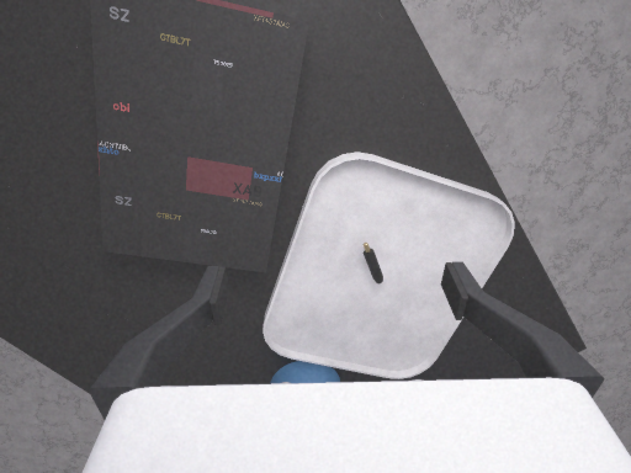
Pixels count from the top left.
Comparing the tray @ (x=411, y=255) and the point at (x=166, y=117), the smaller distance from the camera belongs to the point at (x=166, y=117).
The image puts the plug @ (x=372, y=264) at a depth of 41.8 centimeters.
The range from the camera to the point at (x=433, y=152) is 38.0 centimeters.
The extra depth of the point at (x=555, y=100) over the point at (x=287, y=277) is 84.6 centimeters.
